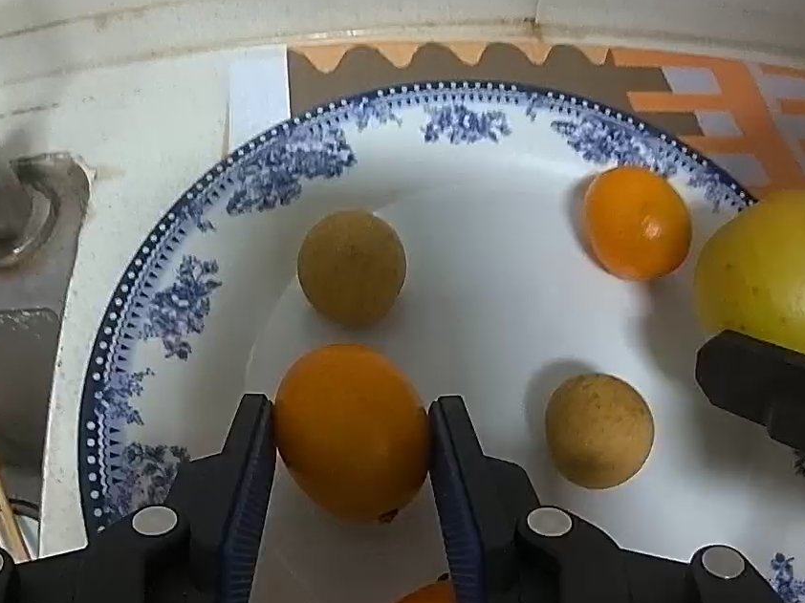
Operator: If this photo were mirrored by mistake, on which side of the tan round fruit at (x=351, y=268) would the small orange at (x=638, y=222) appear, left or right?
Robot: Left.
Operator: If a plate must go to the right of both the tan round fruit at (x=351, y=268) and the small orange at (x=638, y=222) in the image, which one must it go beside, the small orange at (x=638, y=222) or the tan round fruit at (x=351, y=268)?
Robot: The small orange.
